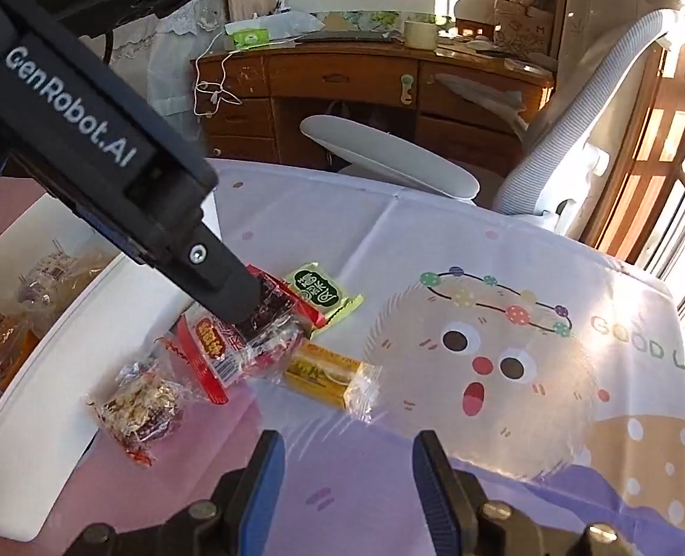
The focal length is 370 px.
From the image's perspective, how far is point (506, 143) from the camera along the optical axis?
877 mm

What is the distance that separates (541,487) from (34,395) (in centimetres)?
29.9

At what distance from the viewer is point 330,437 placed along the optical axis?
7.91 inches

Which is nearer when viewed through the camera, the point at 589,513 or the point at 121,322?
the point at 589,513

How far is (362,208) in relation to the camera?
37.5cm

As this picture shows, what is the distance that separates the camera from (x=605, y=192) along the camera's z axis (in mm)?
637

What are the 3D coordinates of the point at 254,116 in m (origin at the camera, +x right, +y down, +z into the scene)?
(-0.305, -0.583, 1.198)

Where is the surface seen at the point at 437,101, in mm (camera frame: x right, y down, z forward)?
(248, -486, 897)

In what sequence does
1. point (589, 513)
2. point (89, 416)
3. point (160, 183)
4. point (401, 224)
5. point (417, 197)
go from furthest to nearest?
point (417, 197), point (401, 224), point (89, 416), point (589, 513), point (160, 183)

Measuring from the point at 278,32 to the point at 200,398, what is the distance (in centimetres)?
141.3

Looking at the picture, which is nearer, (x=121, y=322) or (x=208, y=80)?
(x=121, y=322)

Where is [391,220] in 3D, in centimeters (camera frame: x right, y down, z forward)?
(4.7, -5.8, 35.8)

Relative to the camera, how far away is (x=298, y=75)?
40.41 inches

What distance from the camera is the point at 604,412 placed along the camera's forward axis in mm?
197

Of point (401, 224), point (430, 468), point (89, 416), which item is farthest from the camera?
point (401, 224)

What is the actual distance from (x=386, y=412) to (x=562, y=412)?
0.394 feet

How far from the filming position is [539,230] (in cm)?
34.7

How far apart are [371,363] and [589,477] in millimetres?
166

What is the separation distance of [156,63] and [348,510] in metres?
1.544

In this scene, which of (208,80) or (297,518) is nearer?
(297,518)

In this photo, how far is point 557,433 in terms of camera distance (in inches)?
7.52

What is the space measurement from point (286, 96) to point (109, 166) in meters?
1.198

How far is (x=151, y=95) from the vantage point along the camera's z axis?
1.177 m
